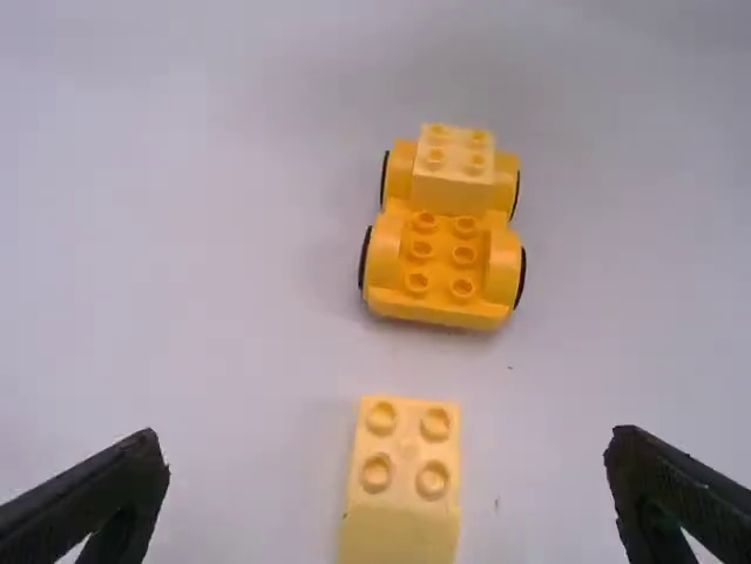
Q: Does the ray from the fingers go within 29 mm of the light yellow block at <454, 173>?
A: Nope
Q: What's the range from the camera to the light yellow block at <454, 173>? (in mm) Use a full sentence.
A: The photo places the light yellow block at <454, 173> at a depth of 176 mm.
